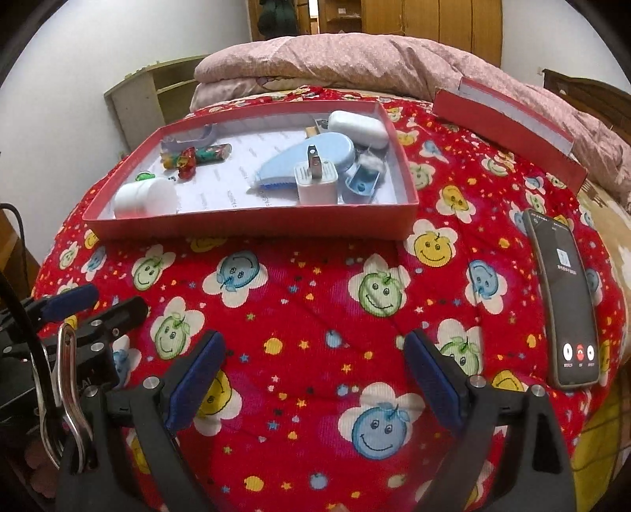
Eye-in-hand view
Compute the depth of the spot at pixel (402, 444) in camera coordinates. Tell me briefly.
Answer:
About 8.5 cm from the camera.
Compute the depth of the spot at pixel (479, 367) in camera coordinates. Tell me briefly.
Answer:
About 9.8 cm from the camera.
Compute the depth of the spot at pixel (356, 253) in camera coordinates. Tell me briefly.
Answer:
About 14.6 cm from the camera.
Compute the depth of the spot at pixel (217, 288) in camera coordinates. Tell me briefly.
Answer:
About 13.6 cm from the camera.
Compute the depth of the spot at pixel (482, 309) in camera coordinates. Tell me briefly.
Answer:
About 11.5 cm from the camera.
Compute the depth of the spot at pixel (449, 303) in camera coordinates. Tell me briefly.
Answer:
About 12.2 cm from the camera.
